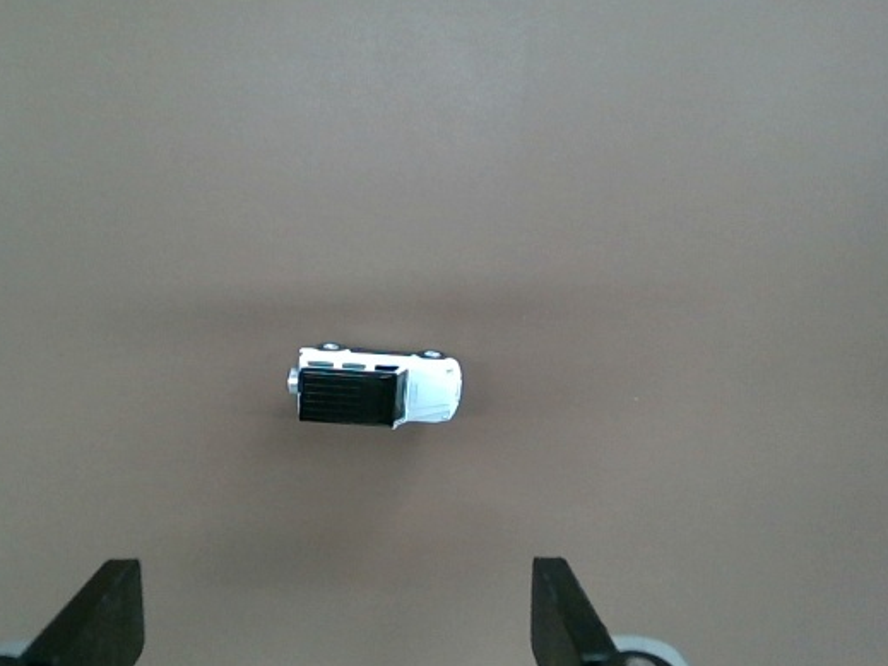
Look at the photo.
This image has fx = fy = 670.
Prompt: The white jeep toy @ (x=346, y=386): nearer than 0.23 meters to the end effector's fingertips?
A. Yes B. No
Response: B

